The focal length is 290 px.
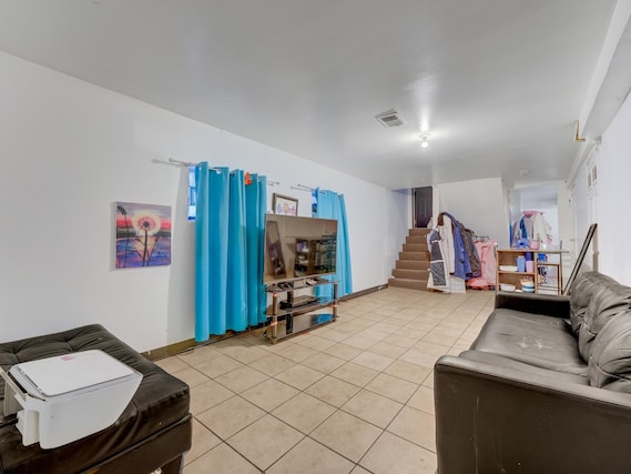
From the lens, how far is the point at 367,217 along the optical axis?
6.05 m

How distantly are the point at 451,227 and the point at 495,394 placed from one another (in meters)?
5.79

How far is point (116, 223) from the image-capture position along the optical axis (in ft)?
8.23

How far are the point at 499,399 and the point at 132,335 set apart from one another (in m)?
2.82

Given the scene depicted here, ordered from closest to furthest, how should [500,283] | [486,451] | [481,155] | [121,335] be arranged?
[486,451], [121,335], [481,155], [500,283]

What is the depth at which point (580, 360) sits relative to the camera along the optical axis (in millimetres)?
1709

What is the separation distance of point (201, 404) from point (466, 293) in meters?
5.66

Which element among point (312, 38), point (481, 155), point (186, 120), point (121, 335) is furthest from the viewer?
point (481, 155)

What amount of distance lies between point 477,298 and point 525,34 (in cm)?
494

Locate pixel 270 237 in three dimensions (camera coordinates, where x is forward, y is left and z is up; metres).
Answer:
(3.35, 0.53, 0.00)

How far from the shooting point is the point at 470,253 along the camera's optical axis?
6625mm

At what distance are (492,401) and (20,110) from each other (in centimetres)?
334

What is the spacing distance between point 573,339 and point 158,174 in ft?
12.3

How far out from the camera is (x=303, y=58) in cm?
201

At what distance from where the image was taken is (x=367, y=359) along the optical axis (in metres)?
2.82

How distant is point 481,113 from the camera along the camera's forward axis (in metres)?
2.83

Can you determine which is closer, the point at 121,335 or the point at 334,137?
the point at 121,335

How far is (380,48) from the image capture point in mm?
1886

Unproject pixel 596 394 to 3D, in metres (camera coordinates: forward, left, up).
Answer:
(0.99, -0.99, -0.55)

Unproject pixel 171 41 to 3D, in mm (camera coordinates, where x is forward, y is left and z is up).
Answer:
(1857, 926, 1256)

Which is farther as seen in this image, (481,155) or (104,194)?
(481,155)

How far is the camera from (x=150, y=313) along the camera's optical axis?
2730 millimetres

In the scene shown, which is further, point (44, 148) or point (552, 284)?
point (552, 284)
